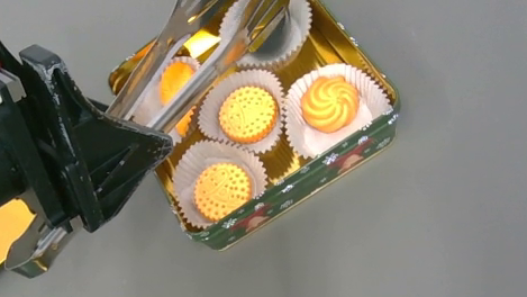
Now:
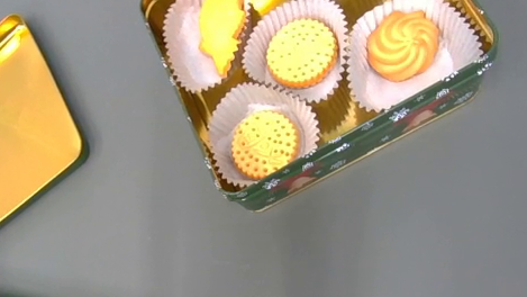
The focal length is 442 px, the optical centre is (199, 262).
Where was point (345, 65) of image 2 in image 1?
[284, 122]
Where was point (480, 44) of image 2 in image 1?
[388, 100]
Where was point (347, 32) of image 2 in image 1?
[284, 95]
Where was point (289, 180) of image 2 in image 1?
[245, 219]
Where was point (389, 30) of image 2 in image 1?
[317, 92]
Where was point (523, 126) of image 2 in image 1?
[433, 163]
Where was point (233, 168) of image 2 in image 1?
[196, 213]
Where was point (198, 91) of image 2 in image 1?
hidden
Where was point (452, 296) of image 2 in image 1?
out of view
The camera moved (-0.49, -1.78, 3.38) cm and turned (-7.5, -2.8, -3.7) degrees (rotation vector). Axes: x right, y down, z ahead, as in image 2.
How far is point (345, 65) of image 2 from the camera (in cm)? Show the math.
In image 1: (284, 122)
Lens distortion: small
Without the rotation = (284, 122) rotated by (7.5, 2.8, 3.7) degrees = (323, 60)
Disparity in x = 323 − 345 = -22 px
Pixels from centre = 323 − 199 = 124 px
Depth = (focal length × move right − pixels from centre × move ahead) ÷ disparity = (442 × (-0.49) − 124 × 3.38) ÷ (-22) = (-216.58 − 419.12) ÷ (-22) = -635.7 ÷ (-22) = 28.9 cm
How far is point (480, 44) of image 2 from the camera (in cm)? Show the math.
In image 1: (388, 100)
Lens distortion: small
Without the rotation = (388, 100) rotated by (7.5, 2.8, 3.7) degrees = (439, 40)
Disparity in x = 439 − 480 = -41 px
Pixels from centre = 439 − 199 = 240 px
Depth = (focal length × move right − pixels from centre × move ahead) ÷ disparity = (442 × (-0.49) − 240 × 3.38) ÷ (-41) = (-216.58 − 811.2) ÷ (-41) = -1027.78 ÷ (-41) = 25.1 cm
